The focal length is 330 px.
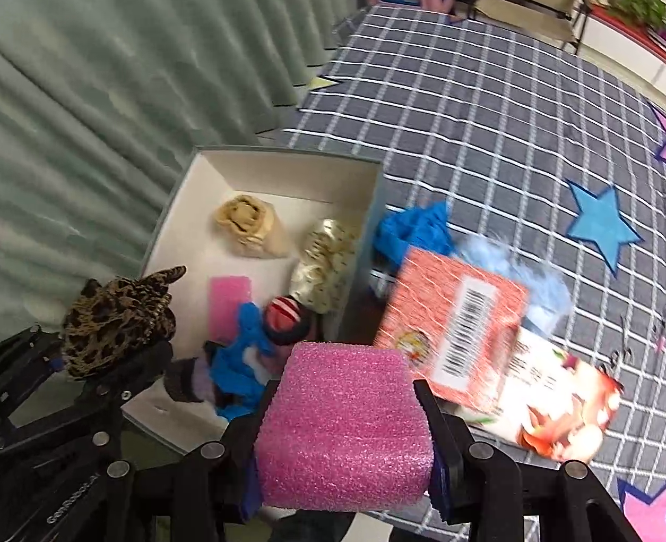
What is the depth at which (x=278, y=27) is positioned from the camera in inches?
34.04

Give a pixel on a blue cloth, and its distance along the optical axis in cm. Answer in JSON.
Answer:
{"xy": [413, 230], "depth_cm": 29.2}

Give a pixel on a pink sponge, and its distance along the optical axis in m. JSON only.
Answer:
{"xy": [344, 419], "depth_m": 0.083}

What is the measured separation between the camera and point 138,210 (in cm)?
75.3

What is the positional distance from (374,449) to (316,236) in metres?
0.26

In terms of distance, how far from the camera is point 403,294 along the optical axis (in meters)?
0.18

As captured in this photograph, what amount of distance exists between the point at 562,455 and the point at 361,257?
0.24m

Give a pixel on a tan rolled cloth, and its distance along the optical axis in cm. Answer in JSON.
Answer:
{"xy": [246, 225], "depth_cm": 29.8}

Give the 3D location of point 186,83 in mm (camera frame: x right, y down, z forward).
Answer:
(-390, -506, 707)

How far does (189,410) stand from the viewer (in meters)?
0.32

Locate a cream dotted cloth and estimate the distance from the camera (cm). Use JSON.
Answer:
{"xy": [326, 265], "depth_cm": 32.1}

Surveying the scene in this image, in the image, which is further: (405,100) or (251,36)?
(251,36)

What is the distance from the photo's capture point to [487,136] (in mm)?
357

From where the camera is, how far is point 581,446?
19.0cm

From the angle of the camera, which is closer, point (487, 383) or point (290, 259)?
point (487, 383)

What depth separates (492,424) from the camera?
21.8cm

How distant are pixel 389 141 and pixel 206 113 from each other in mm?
703

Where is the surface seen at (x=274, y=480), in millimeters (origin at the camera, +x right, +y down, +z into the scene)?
(-16, 55, 73)

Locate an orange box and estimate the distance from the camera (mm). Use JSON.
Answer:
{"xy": [456, 329], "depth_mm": 166}

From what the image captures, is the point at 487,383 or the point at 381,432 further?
the point at 487,383

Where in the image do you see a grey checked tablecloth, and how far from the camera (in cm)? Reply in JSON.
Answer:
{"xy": [503, 116], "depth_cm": 36.1}

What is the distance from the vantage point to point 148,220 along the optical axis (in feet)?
2.63

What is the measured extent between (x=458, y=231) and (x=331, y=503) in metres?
0.31
